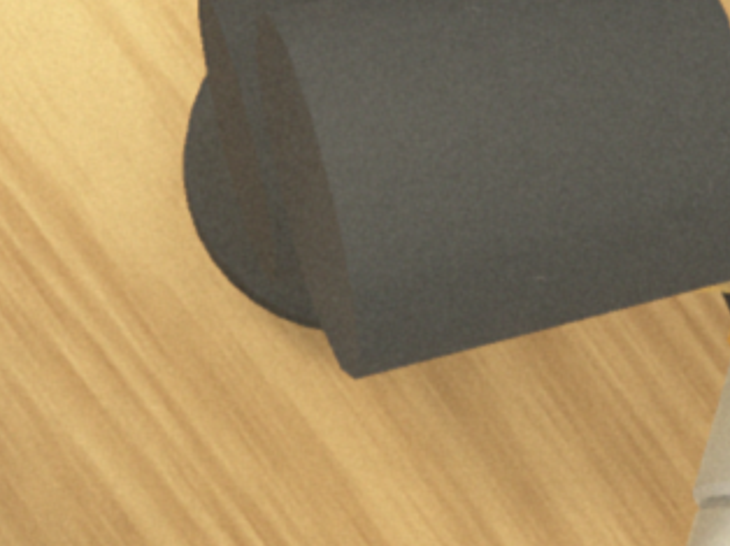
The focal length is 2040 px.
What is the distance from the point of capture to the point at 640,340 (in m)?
0.837

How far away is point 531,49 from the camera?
1.686ft

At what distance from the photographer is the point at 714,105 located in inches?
20.30

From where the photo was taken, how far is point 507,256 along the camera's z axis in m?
0.516

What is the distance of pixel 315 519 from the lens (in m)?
0.812

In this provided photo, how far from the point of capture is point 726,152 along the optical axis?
0.520 m

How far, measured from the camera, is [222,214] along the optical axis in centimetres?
78.8
